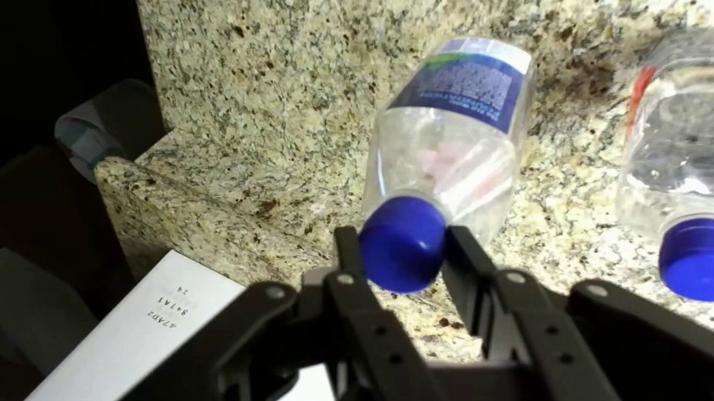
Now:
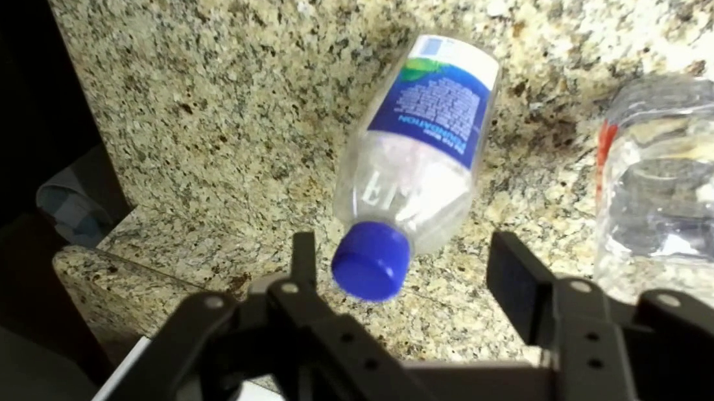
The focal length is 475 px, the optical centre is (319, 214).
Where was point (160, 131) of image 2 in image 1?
[209, 53]
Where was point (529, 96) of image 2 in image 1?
[574, 42]
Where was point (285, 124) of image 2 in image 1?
[334, 53]
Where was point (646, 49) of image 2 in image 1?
[693, 1]
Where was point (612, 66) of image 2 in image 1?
[658, 16]
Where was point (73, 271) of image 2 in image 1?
[113, 179]
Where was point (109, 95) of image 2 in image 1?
[164, 12]
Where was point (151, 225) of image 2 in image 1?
[187, 147]
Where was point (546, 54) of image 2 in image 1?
[597, 0]
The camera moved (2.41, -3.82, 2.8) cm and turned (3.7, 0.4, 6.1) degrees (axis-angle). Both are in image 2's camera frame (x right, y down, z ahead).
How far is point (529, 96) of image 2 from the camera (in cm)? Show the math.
Match in image 1: (574, 42)
Lens distortion: small
Without the rotation = (574, 42) rotated by (-3.7, -0.4, -6.1) degrees = (547, 51)
Disparity in y = 51 - 96 = -45 px
Pixels from centre = 51 - 214 = -163 px
Depth = (focal length * move down - pixels from centre * move ahead) / disparity = (475 * (-3.82) - (-163) * 2.8) / (-45) = (-1814.5 - (-456.4)) / (-45) = -1358.1 / (-45) = 30.2 cm
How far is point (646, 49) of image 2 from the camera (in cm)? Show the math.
Match in image 1: (693, 1)
Lens distortion: small
Without the rotation = (693, 1) rotated by (-3.7, -0.4, -6.1) degrees = (655, 1)
Disparity in y = 1 - 49 = -48 px
Pixels from centre = 1 - 214 = -213 px
Depth = (focal length * move down - pixels from centre * move ahead) / disparity = (475 * (-3.82) - (-213) * 2.8) / (-48) = (-1814.5 - (-596.4)) / (-48) = -1218.1 / (-48) = 25.4 cm
